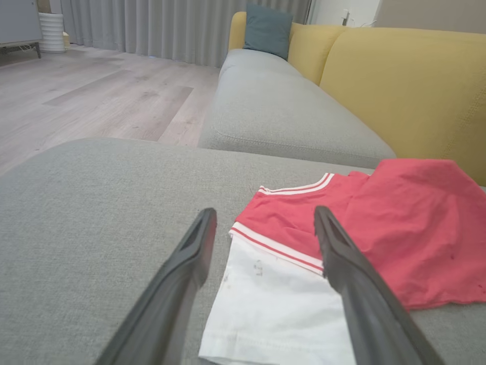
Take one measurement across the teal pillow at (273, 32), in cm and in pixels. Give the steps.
True span ≈ 43.1 cm
Endpoints: (246, 25), (289, 36)
Span in pixels = sqrt((289 - 246)^2 + (36 - 25)^2) = 44 px
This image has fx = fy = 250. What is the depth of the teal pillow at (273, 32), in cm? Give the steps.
Depth = focal length * true span / span in pixels = 250 * 43.1 / 44 = 244.9 cm
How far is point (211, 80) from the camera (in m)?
2.623
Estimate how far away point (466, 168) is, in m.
0.630
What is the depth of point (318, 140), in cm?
64.4
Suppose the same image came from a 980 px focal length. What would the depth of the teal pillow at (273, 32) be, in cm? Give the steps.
Depth = focal length * true span / span in pixels = 980 * 43.1 / 44 = 960.0 cm
